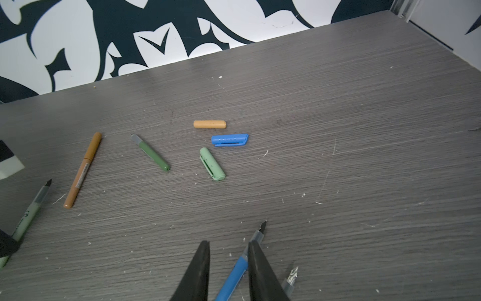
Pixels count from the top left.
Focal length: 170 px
Input: With 0.075 m more along my pointing direction, would I still be short of the blue pen @ (229, 285)?
Output: No
Input: With 0.3 m more along my pointing direction, would I still be short of the dark green pen @ (151, 153)?
Output: No
Input: With 0.1 m more along my pointing direction, would I still be short of the blue cap?
Output: Yes
Input: What vertical correction in the tool frame aligns the tool tip with the blue pen @ (229, 285)?
Output: Down by 0.10 m
Input: The gripper must shift which way to line up with the dark green pen @ (151, 153), left or right?
Output: Left
